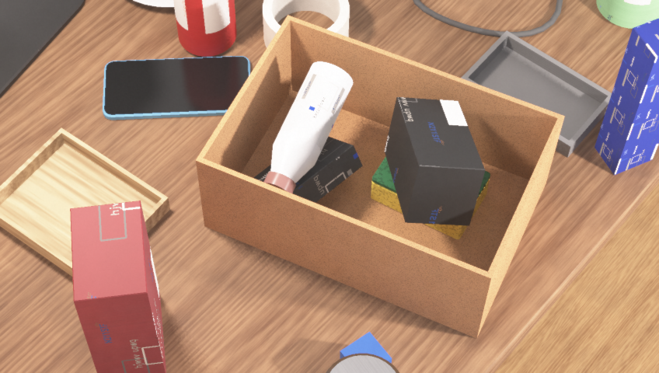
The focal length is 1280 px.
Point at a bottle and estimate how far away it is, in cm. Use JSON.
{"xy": [308, 124], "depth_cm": 125.4}
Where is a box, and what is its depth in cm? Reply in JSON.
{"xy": [434, 162], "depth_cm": 118.2}
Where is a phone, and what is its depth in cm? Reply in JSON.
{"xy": [172, 87], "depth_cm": 140.4}
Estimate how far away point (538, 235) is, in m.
1.315
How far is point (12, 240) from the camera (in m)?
1.304
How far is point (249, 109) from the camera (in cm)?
129.6
